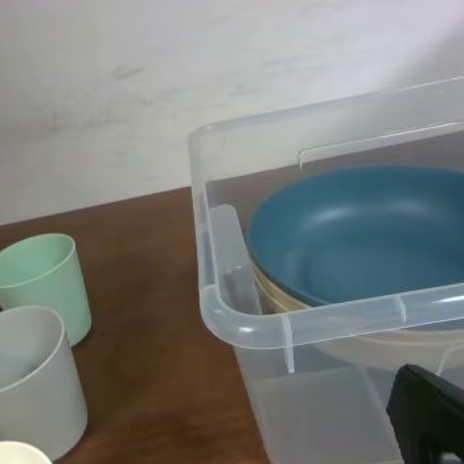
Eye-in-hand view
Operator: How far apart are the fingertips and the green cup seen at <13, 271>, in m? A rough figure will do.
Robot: 0.31 m
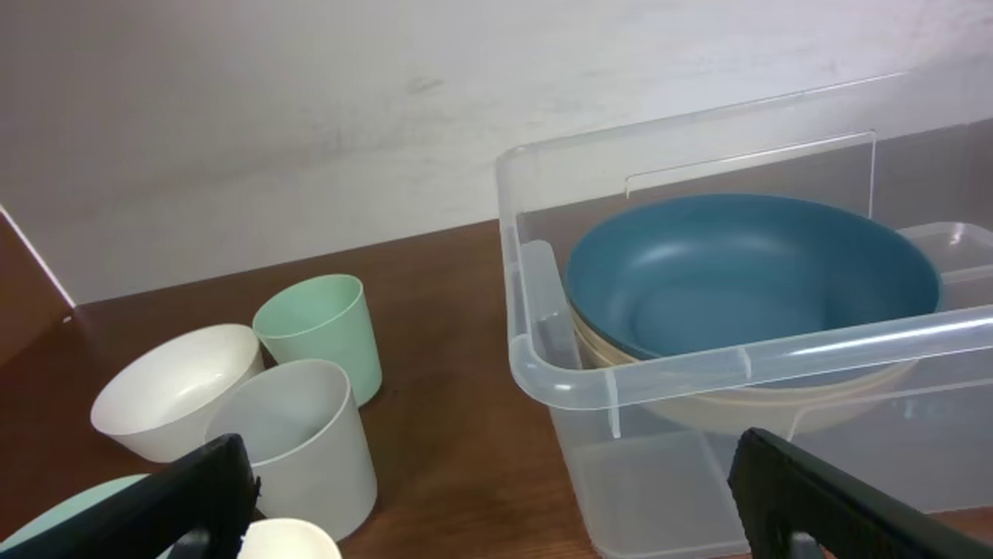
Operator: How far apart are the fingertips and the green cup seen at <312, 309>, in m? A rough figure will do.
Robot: 0.31 m
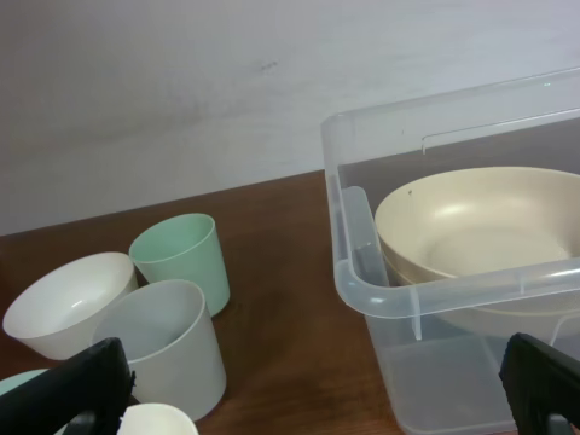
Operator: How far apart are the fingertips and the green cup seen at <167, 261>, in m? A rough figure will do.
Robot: 0.25 m
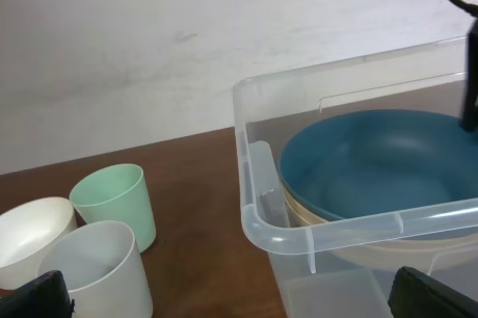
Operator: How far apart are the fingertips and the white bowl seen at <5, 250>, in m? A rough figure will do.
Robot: 0.41 m
